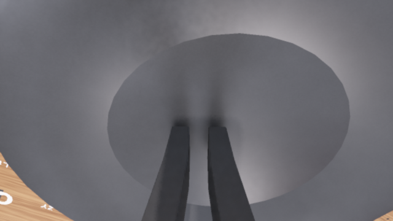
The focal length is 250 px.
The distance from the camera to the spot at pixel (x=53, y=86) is 10.1cm.
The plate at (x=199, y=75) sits 10.7cm from the camera.
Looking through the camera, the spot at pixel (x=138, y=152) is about 13.8cm away.
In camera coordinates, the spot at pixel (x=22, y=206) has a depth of 18.3cm.
